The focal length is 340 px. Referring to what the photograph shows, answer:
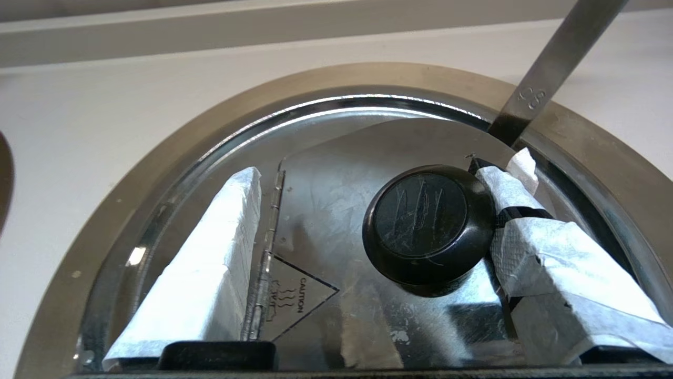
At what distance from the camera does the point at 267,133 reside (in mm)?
180

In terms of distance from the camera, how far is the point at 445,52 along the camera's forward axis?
0.759 feet

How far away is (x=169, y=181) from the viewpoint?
16.4 cm

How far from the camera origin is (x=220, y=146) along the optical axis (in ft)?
0.57

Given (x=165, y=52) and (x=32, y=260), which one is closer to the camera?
(x=32, y=260)

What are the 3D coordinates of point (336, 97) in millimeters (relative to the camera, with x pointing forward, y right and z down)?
(187, -2, -51)

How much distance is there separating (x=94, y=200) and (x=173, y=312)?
15.7 centimetres

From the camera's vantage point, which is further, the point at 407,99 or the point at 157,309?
the point at 407,99

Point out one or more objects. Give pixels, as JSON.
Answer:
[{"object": "long slanting ladle handle", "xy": [557, 68]}, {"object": "hinge", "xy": [272, 233]}, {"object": "caution triangle", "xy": [294, 295]}, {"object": "black knob", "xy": [429, 223]}, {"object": "stainless lid", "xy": [337, 220]}]

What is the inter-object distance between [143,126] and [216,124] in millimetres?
75

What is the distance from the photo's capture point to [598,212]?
5.56 inches

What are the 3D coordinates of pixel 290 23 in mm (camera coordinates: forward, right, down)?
(242, -35, -119)

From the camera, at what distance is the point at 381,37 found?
24.6cm

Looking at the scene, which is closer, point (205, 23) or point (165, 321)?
point (165, 321)

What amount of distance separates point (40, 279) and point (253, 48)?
193 millimetres

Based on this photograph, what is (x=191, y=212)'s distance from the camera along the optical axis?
16.4cm

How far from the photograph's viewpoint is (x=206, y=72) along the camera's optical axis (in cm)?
24.4

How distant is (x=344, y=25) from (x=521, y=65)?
0.12 meters
